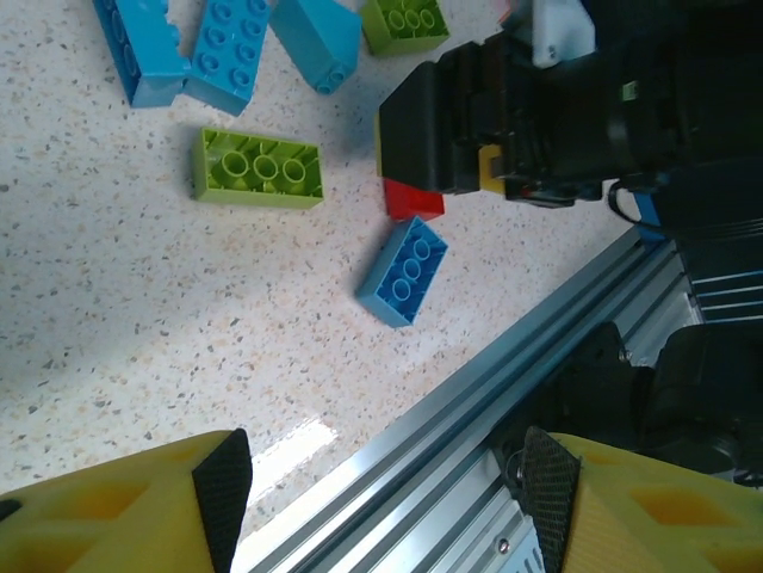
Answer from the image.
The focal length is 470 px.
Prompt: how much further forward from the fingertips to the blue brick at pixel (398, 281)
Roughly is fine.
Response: 18 centimeters

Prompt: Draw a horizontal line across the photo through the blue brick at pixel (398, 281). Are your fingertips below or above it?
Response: below

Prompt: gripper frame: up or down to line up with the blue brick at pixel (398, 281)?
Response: down

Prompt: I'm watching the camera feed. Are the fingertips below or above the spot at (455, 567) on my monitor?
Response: above

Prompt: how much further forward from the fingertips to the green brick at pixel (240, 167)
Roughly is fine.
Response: 17 centimeters

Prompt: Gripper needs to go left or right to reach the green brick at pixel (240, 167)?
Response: left

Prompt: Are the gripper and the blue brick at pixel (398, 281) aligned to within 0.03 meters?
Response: no

